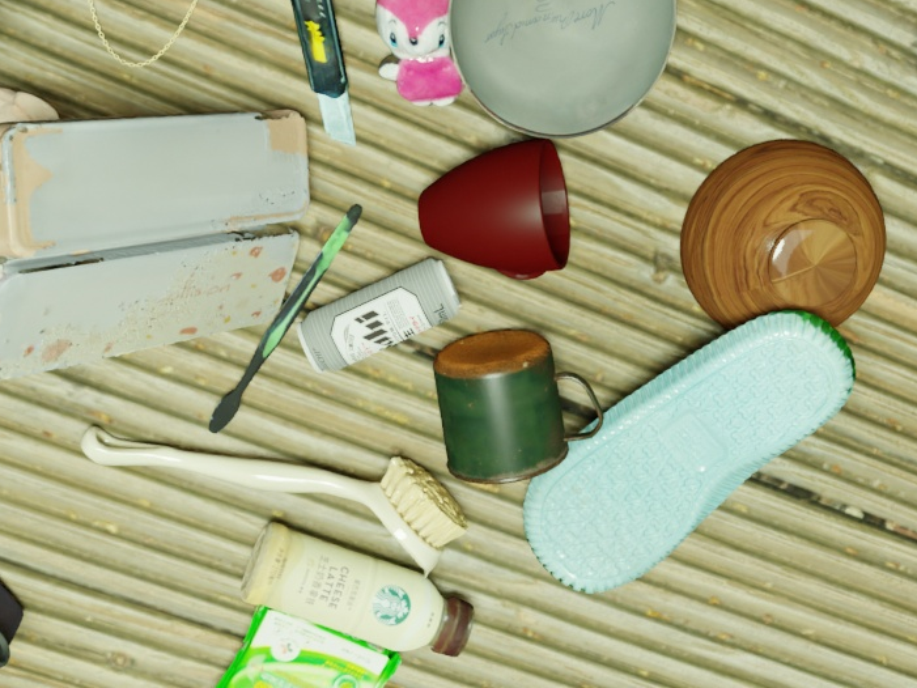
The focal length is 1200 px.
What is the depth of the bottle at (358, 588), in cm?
85.1
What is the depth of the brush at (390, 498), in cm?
83.1
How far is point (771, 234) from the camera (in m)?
0.789
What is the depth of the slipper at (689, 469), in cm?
84.6
